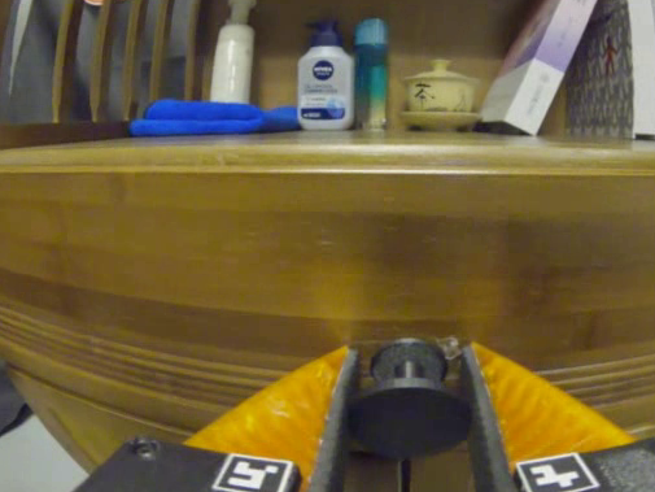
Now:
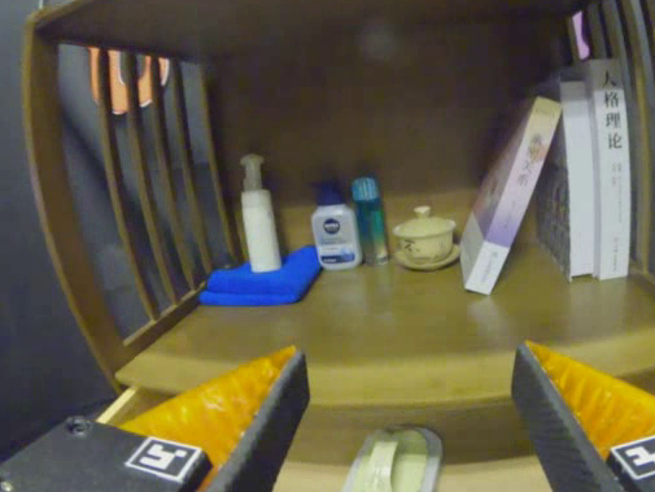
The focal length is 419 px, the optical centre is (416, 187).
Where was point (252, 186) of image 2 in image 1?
[234, 21]
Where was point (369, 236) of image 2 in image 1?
[366, 95]
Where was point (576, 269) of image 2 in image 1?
[638, 126]
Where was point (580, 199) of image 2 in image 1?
[642, 40]
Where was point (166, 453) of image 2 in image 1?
on the gripper
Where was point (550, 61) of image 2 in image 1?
out of view
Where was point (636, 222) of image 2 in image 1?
out of view
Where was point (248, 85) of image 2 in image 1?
out of view
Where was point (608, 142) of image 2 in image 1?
out of view
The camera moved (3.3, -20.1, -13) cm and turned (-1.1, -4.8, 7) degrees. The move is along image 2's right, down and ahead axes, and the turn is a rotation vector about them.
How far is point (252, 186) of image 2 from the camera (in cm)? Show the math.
Same point in image 1: (234, 21)
Lens distortion: too large to triangulate
Depth by eye ≈ 56.7 cm
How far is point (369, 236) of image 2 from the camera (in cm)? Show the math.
Same point in image 1: (366, 95)
Lens distortion: too large to triangulate
Depth by eye ≈ 58.6 cm
